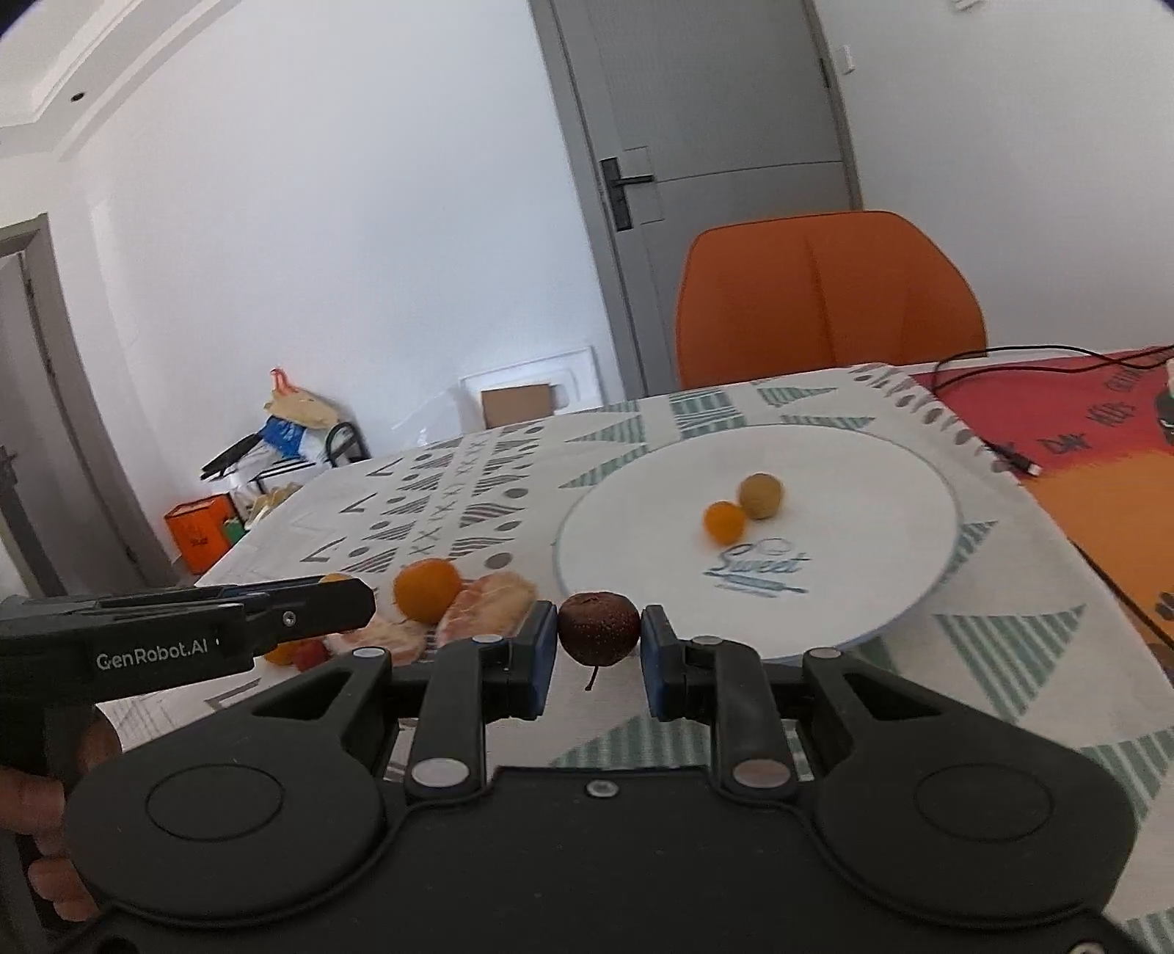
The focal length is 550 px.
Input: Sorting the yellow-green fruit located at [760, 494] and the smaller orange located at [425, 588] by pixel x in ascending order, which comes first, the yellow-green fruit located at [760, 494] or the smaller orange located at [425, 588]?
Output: the smaller orange
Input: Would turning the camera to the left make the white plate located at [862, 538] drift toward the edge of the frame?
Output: yes
